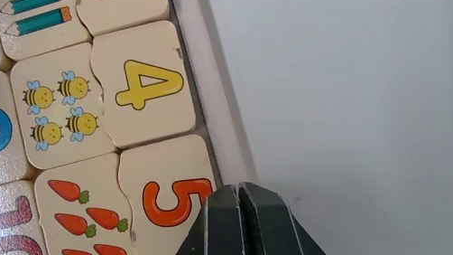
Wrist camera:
Question: To grasp the number tiles, what opening width is needed in millimetres? Number only.
Answer: 26

Question: From this vantage point, how far off is the number tiles in millimetres? Number only.
Answer: 110

